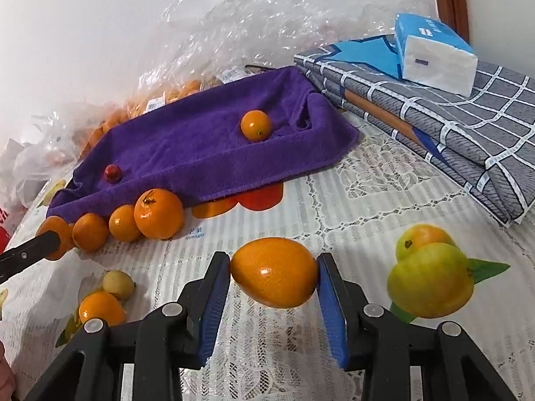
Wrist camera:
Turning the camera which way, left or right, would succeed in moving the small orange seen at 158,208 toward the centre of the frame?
left
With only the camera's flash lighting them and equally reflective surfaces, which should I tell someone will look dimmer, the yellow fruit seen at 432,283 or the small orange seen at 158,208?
the small orange
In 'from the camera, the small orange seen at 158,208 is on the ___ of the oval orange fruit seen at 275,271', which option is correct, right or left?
left
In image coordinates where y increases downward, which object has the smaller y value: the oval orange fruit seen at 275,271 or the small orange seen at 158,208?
the small orange
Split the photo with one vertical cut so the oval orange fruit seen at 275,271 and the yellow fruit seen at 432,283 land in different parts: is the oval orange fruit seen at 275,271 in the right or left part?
left
